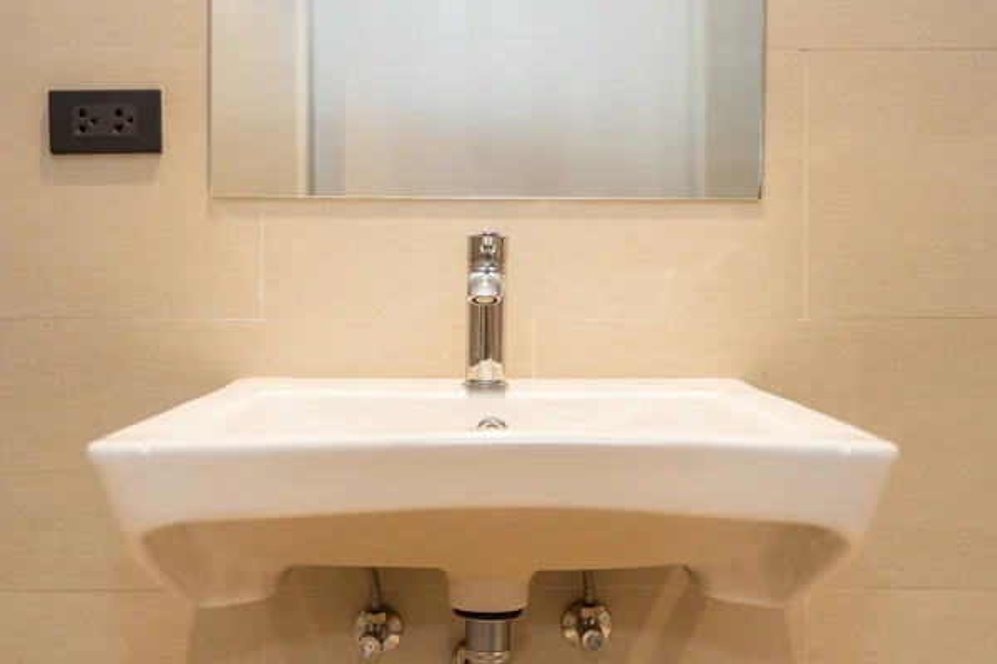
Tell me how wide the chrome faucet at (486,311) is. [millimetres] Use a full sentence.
The chrome faucet at (486,311) has a width of 36 millimetres.
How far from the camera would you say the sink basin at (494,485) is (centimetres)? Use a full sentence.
The sink basin at (494,485) sits 111.6 centimetres from the camera.
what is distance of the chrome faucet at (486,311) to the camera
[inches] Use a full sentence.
The distance between the lens and the chrome faucet at (486,311) is 55.3 inches.
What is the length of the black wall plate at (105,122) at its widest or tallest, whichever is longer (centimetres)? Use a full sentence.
At full length, the black wall plate at (105,122) measures close to 11.7 centimetres.
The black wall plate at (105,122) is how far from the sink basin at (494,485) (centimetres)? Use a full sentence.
The 3D distance between the sink basin at (494,485) and the black wall plate at (105,122) comes to 63.2 centimetres.
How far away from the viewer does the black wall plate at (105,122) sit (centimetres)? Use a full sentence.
Seen from the camera, the black wall plate at (105,122) lies at a depth of 146.7 centimetres.
